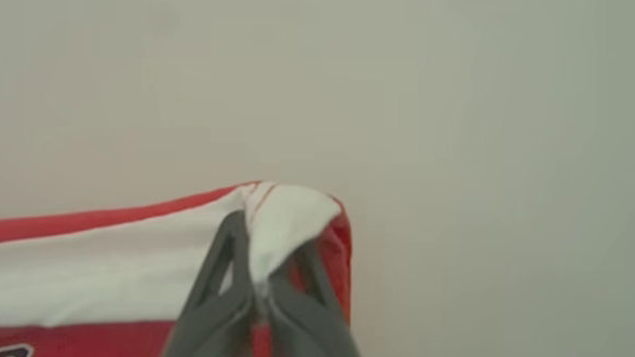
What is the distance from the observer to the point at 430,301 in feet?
0.831

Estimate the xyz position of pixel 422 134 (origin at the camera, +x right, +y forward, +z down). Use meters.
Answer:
(0.045, 0.233, -0.019)

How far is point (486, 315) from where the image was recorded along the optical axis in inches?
10.05

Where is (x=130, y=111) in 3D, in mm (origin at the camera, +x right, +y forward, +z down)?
(-82, 230, -30)

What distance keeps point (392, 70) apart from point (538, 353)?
6.10 inches

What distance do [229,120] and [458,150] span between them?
10.0 centimetres

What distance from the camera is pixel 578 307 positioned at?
0.832ft

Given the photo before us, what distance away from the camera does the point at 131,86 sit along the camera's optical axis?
22.7cm

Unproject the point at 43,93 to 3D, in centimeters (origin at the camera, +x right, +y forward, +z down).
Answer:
(-12.1, 22.8, -3.8)

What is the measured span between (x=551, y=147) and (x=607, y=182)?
0.100 feet

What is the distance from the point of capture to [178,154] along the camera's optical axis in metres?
0.234

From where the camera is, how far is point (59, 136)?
0.233 m

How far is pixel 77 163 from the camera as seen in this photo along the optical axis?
0.236 metres

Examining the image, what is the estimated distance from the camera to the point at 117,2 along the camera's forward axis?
8.58 inches

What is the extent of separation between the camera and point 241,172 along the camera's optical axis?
237 mm

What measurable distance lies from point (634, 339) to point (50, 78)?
29.6 cm

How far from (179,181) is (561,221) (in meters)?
0.172

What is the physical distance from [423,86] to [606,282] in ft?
0.415
